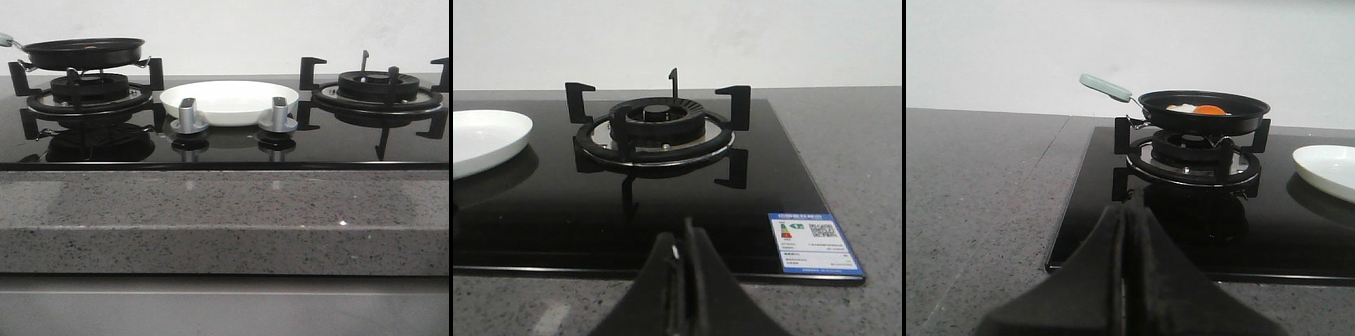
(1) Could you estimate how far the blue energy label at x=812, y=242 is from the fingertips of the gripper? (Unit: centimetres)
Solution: 17.0 cm
